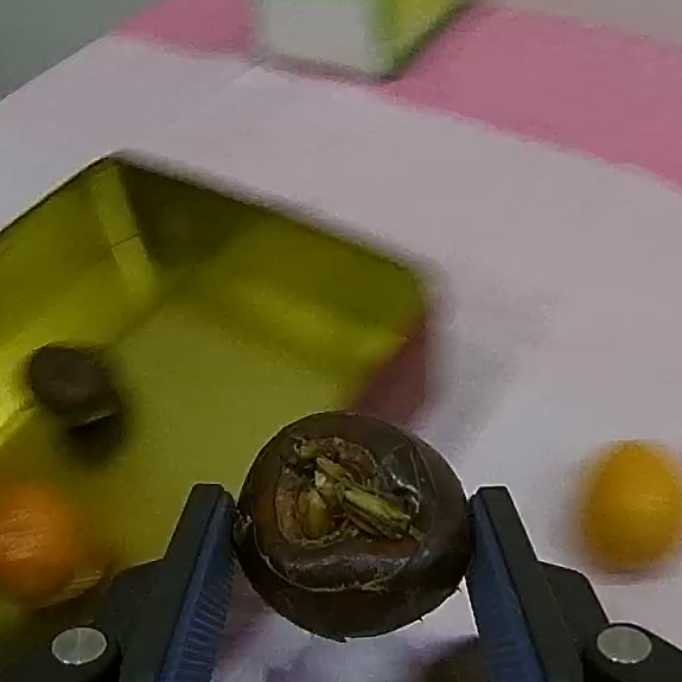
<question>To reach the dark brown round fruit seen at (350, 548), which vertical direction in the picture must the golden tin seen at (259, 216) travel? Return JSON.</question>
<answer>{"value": "down"}</answer>
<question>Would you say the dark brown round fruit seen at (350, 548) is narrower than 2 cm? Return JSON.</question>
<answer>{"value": false}</answer>
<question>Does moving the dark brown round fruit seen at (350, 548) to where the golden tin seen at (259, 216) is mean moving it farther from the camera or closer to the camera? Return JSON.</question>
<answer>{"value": "farther"}</answer>
